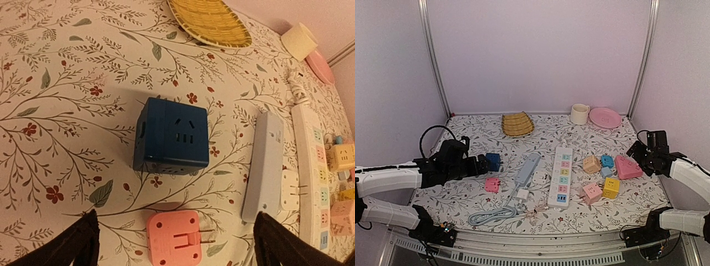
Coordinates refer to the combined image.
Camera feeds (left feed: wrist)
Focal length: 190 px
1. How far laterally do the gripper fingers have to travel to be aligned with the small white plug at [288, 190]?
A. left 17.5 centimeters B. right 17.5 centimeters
B.
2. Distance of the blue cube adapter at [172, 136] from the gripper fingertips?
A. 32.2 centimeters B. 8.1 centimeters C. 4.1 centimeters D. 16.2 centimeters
B.
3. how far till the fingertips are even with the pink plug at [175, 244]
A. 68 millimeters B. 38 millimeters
B.
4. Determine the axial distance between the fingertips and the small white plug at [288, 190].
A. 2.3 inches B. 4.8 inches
B.
